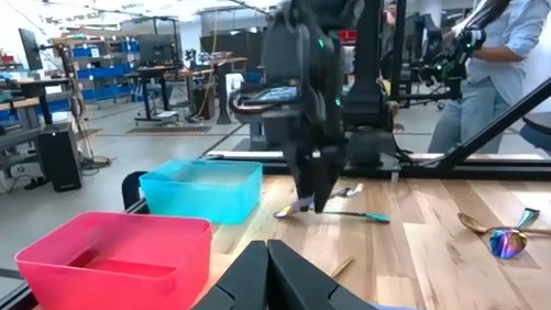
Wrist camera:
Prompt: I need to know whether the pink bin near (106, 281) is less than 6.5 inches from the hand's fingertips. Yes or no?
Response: No

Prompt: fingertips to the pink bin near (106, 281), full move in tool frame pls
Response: 5.5 inches to the left; 5.6 inches down; 7.9 inches forward

